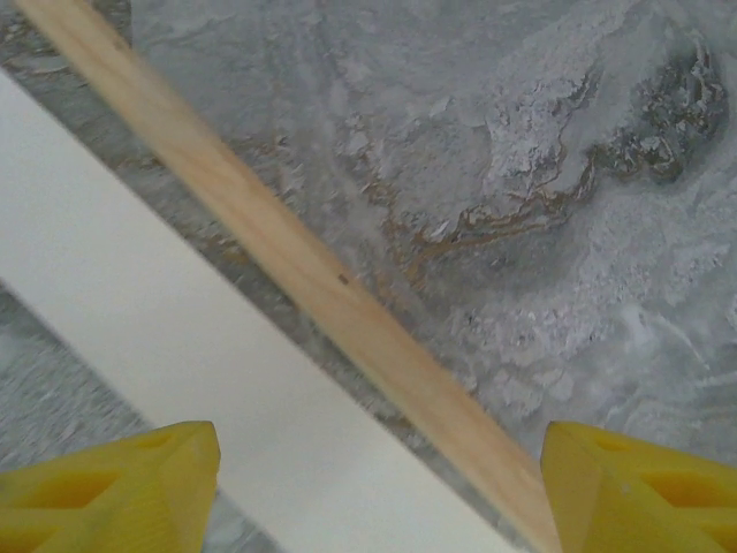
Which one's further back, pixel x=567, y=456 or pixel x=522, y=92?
pixel x=522, y=92

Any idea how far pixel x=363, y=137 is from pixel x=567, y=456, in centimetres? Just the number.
14.5

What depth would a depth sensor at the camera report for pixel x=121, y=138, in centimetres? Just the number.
17.0

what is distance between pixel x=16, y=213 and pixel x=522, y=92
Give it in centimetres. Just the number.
21.1

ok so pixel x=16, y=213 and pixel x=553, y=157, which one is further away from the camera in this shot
pixel x=553, y=157

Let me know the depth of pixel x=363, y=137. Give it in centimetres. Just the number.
18.8

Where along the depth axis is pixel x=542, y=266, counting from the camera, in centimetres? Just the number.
18.8

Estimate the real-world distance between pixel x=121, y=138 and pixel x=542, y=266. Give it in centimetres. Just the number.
17.4

